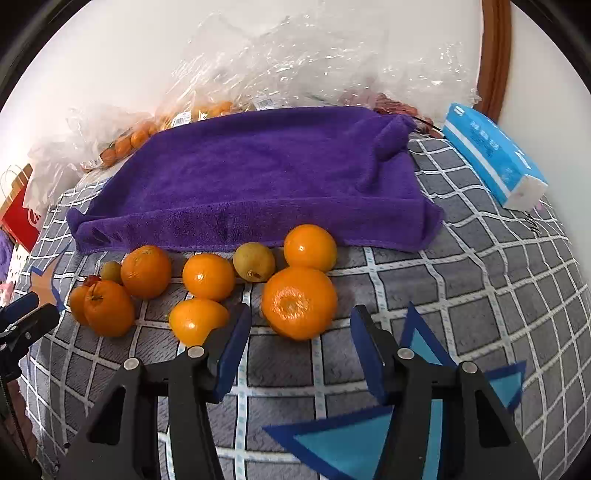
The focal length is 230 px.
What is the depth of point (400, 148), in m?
0.174
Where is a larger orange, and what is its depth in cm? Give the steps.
Pixel: (298, 304)
Edge pixels: (262, 297), (336, 309)
Span in the image = sqrt((336 - 262)**2 + (309 - 297)**2) = 75 px
Actual span ~ 4.0 cm
Distance from the camera = focal length * actual span / span in the image = 230 * 4.0 / 75 = 12.3 cm
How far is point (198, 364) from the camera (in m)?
0.067
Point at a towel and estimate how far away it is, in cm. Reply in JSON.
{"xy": [220, 184], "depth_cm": 21.8}
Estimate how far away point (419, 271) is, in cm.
14.1
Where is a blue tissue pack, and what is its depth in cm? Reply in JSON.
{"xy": [481, 148], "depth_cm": 18.8}
